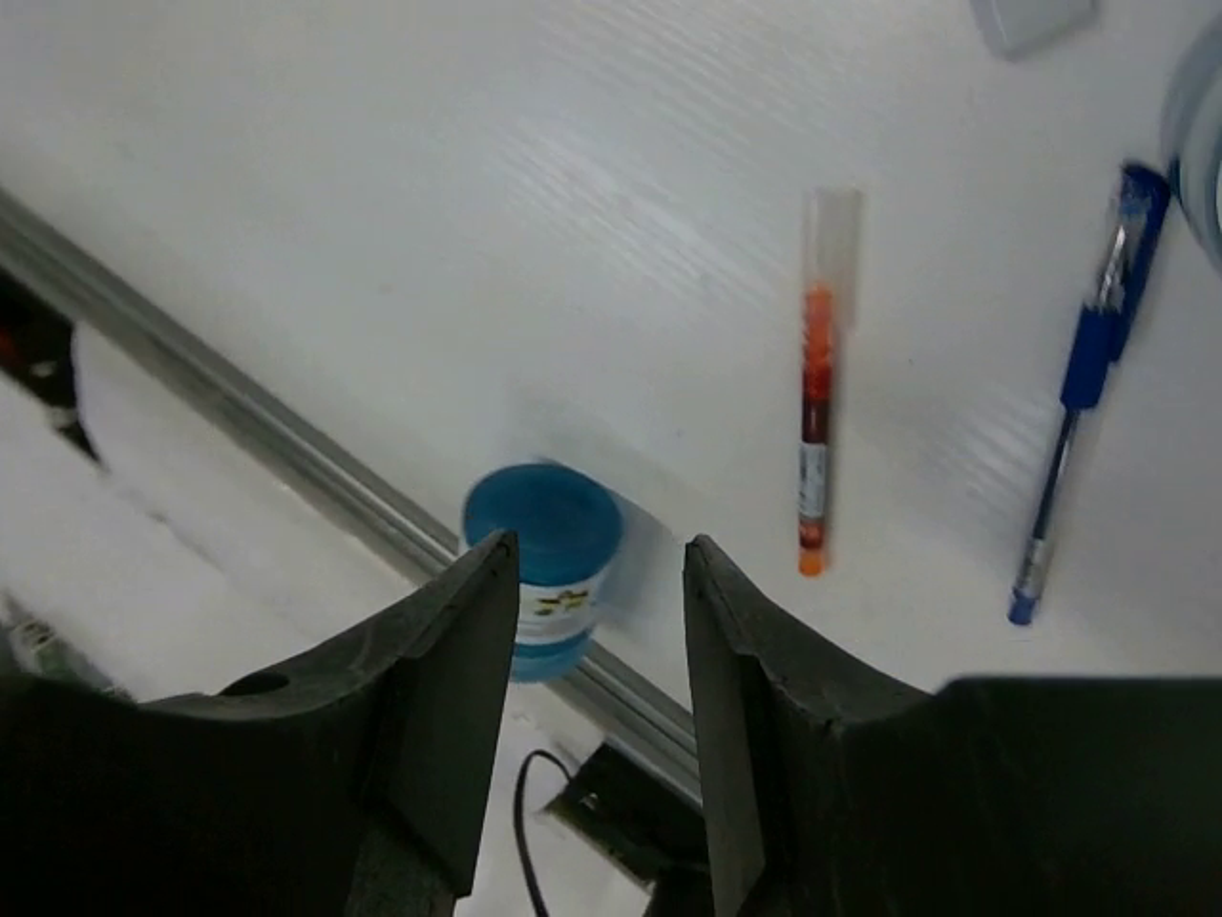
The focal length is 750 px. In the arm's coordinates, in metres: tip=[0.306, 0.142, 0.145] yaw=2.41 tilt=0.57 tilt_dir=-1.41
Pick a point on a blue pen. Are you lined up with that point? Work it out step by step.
Blue pen: at (1083, 392)
Spot straight below the gripper: (789, 334)
Offset right in the picture ≈ 0.086 m
Offset up in the picture ≈ 0.001 m
Picture right, in the arm's axes = (cos(yaw), sin(yaw)) = (cos(2.41), sin(2.41)) = (-0.744, 0.668)
Picture up, in the arm's axes = (-sin(yaw), cos(yaw)) = (-0.668, -0.744)
Move = offset right * picture right + offset up * picture up = 0.086 * (-0.744, 0.668) + 0.001 * (-0.668, -0.744) = (-0.065, 0.057) m
Goal = tip + move = (0.306, 0.142) + (-0.065, 0.057) = (0.241, 0.199) m
Length of the move = sqrt((-0.065)^2 + 0.057^2) = 0.086 m
Lined up (within 0.02 m)? 0.086 >= 0.02, so no
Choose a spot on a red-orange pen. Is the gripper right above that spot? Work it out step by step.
Red-orange pen: at (820, 409)
Spot straight below the gripper: (789, 334)
Offset right in the picture ≈ 0.014 m
Offset up in the picture ≈ -0.021 m
Picture right, in the arm's axes = (cos(yaw), sin(yaw)) = (cos(2.41), sin(2.41)) = (-0.744, 0.668)
Picture up, in the arm's axes = (-sin(yaw), cos(yaw)) = (-0.668, -0.744)
Move = offset right * picture right + offset up * picture up = 0.014 * (-0.744, 0.668) + (-0.021) * (-0.668, -0.744) = (0.004, 0.025) m
Goal = tip + move = (0.306, 0.142) + (0.004, 0.025) = (0.310, 0.167) m
Length of the move = sqrt(0.004^2 + 0.025^2) = 0.025 m
Lined up (within 0.02 m)? 0.025 >= 0.02, so no
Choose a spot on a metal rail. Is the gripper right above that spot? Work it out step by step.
Metal rail: at (289, 449)
Spot straight below the gripper: (789, 334)
Offset right in the picture ≈ -0.280 m
Offset up in the picture ≈ -0.118 m
Picture right, in the arm's axes = (cos(yaw), sin(yaw)) = (cos(2.41), sin(2.41)) = (-0.744, 0.668)
Picture up, in the arm's axes = (-sin(yaw), cos(yaw)) = (-0.668, -0.744)
Move = offset right * picture right + offset up * picture up = -0.280 * (-0.744, 0.668) + (-0.118) * (-0.668, -0.744) = (0.287, -0.099) m
Goal = tip + move = (0.306, 0.142) + (0.287, -0.099) = (0.593, 0.043) m
Length of the move = sqrt(0.287^2 + (-0.099)^2) = 0.304 m
Lined up (within 0.02 m)? 0.304 >= 0.02, so no
